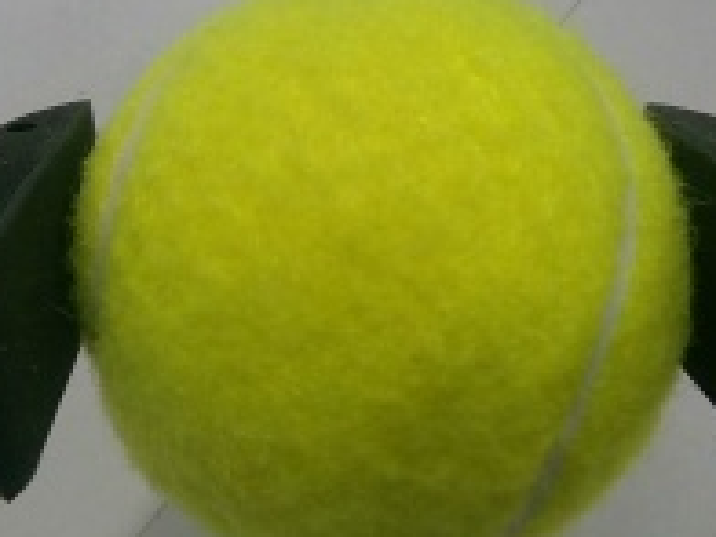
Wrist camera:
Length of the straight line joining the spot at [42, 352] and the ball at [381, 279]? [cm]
Approximately 4cm.

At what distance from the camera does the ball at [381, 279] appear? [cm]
Depth: 6cm.

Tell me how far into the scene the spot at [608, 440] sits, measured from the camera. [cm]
7cm from the camera.

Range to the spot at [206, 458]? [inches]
Roughly 3in from the viewpoint.

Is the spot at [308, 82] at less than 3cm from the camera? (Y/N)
N

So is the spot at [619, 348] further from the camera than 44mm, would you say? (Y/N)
Y

